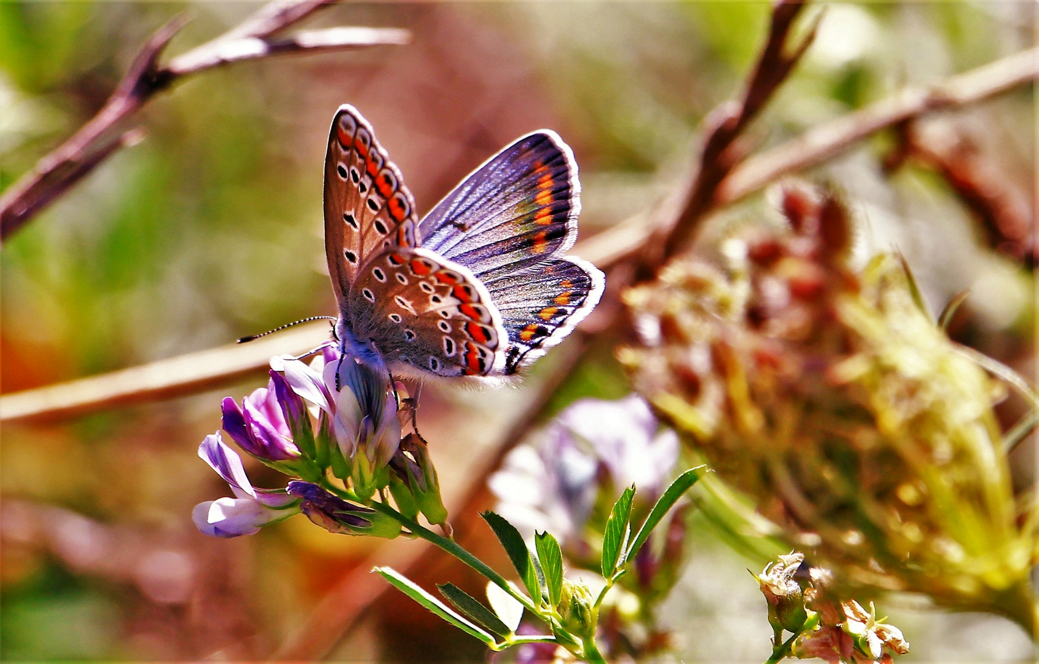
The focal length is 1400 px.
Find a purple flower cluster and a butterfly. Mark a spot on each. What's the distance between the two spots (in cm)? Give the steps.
Purple flower cluster: pixel (315, 448), depth ≈ 9.9 cm
Butterfly: pixel (453, 258), depth ≈ 11.6 cm
Gap across the image ≈ 1.7 cm
Depth gap = 11.6 - 9.9 = 1.7 cm
Straight-line distance = √(gap across the image² + depth gap²) = √(1.7² + 1.7²) = 2.4 cm
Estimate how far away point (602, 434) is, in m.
0.122
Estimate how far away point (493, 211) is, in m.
0.113
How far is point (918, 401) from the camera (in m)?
0.113
